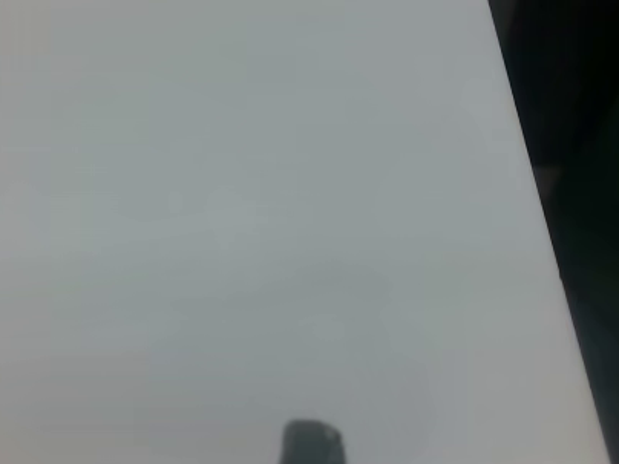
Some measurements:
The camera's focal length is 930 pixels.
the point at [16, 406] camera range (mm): 412
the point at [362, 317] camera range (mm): 450
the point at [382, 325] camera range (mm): 449
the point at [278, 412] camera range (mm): 420
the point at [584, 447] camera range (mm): 423
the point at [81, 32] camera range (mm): 540
